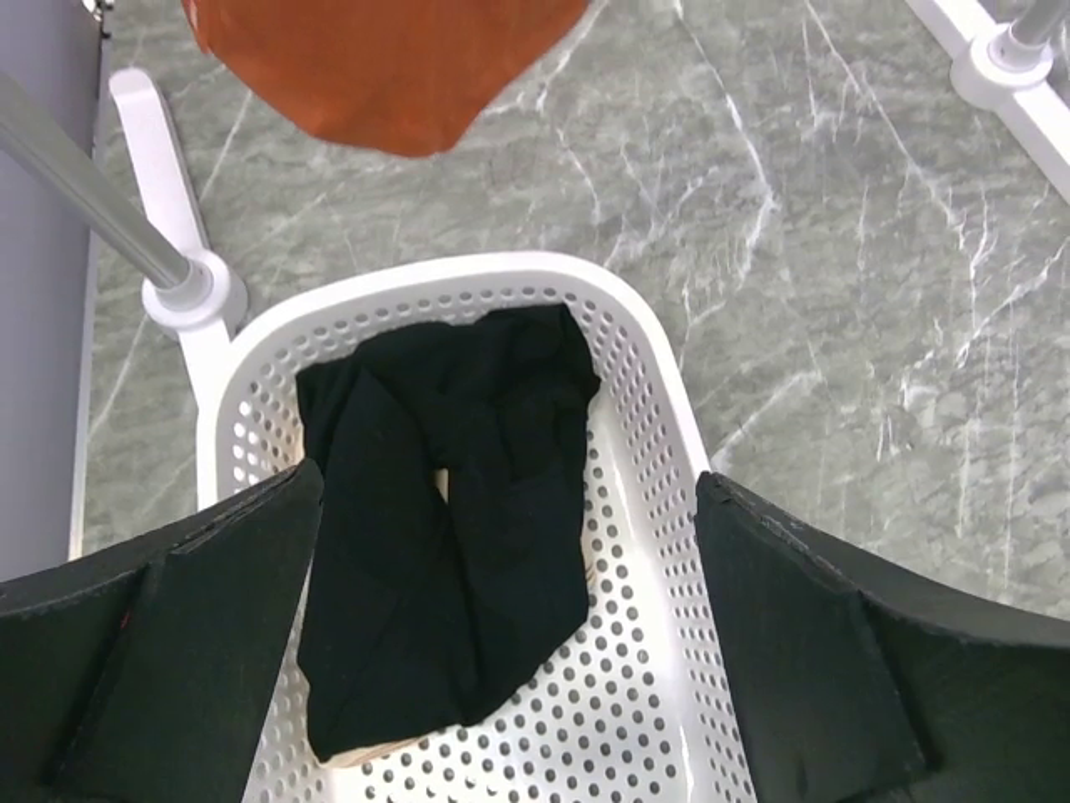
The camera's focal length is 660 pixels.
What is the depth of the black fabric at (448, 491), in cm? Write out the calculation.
True size ≈ 21.1 cm
Opposite edges: (447, 325), (450, 724)
Apparent size = √((450 − 447)² + (724 − 325)²) = 399 px
Distance from the camera = focal length × true size / apparent size = 660 × 21.1 / 399 = 34.9 cm
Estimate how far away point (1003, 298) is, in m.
0.438
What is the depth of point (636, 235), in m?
0.452
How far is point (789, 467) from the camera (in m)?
0.405
